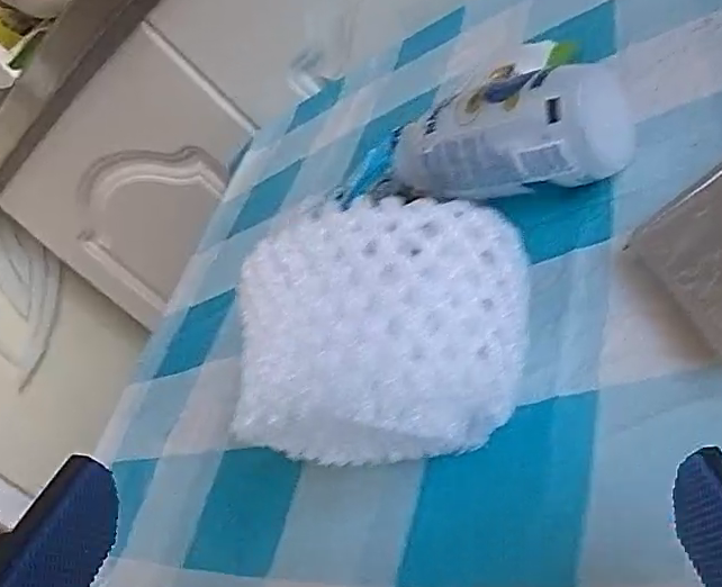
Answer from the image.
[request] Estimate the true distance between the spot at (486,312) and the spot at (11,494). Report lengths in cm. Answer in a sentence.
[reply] As the crow flies, the spot at (486,312) to the spot at (11,494) is 79.1cm.
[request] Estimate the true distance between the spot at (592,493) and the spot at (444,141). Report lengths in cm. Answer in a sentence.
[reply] As the crow flies, the spot at (592,493) to the spot at (444,141) is 13.9cm.
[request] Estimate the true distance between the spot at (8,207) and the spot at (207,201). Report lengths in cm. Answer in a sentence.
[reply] As the crow flies, the spot at (8,207) to the spot at (207,201) is 31.2cm.
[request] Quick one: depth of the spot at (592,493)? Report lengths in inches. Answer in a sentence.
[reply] In this image, the depth of the spot at (592,493) is roughly 6.3in.
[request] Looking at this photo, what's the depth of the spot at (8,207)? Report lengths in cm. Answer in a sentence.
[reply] The distance from the camera to the spot at (8,207) is 79.0cm.
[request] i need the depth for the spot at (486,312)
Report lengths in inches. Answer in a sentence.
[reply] The distance between the lens and the spot at (486,312) is 7.0in.
